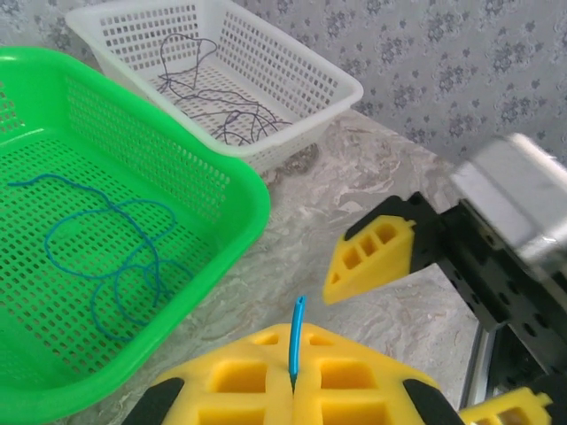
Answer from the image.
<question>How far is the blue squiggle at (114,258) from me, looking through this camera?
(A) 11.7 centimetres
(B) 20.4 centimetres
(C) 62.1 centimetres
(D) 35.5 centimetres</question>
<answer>D</answer>
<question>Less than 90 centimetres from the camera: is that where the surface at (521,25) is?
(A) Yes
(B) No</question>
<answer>A</answer>
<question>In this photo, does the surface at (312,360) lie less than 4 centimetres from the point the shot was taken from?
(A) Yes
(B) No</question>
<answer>B</answer>
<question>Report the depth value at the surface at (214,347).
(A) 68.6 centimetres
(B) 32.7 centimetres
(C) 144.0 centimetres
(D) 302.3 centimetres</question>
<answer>B</answer>
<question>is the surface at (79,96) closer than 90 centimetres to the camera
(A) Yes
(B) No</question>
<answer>A</answer>
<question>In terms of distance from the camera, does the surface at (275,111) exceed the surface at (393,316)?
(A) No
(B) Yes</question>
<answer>B</answer>
